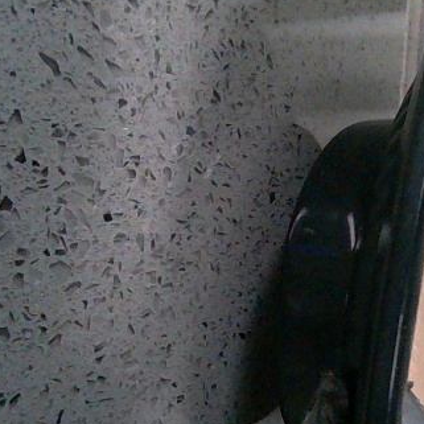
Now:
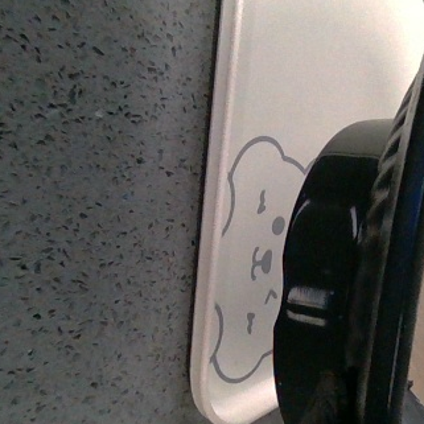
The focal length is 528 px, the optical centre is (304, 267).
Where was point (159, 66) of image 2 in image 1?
hidden
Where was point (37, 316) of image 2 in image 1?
hidden
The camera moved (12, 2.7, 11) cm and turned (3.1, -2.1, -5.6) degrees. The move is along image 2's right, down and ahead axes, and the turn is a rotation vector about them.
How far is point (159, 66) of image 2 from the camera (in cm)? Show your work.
In image 1: hidden, so can't triangulate
Depth ~ 17.4 cm
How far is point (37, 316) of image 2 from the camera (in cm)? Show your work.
In image 1: hidden, so can't triangulate
Depth ~ 15.2 cm
